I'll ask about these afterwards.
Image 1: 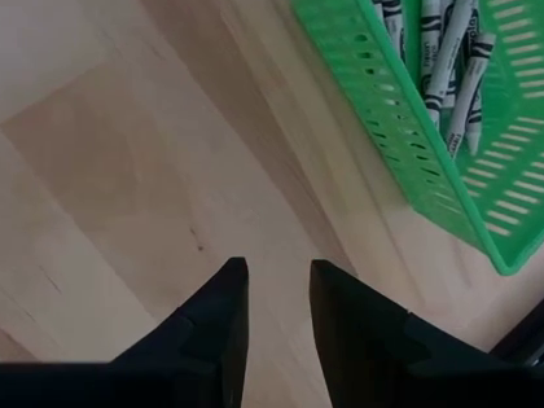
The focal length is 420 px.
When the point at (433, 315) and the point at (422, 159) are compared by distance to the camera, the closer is the point at (422, 159).
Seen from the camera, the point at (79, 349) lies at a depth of 168 mm.
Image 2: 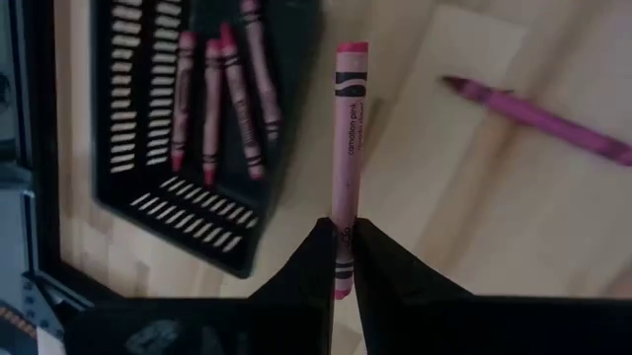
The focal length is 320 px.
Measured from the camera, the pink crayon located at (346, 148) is 94 mm away.
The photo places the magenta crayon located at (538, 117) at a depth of 147 mm.
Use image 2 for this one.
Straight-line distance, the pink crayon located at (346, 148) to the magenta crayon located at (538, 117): 110 mm.
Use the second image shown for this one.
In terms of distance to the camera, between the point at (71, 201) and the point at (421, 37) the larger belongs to the point at (71, 201).
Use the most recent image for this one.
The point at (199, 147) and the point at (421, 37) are 153 mm apart.
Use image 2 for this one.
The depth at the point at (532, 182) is 159 mm.
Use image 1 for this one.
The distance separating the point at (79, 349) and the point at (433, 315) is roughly 196 mm.
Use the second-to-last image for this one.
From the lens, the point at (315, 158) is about 199 mm away.
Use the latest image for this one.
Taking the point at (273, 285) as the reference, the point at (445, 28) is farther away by 89 mm.
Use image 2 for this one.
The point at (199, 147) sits 219 mm from the camera.
